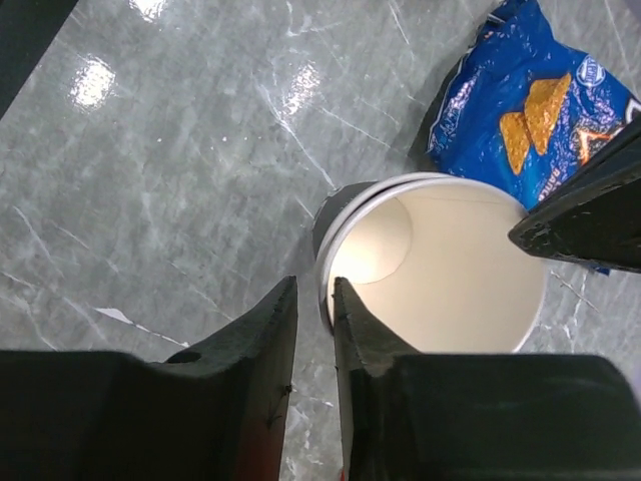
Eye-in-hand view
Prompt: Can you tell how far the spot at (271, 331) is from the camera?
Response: 98 millimetres.

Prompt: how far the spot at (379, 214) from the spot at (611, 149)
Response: 100 millimetres.

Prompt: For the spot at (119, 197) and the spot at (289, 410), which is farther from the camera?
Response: The spot at (289, 410).

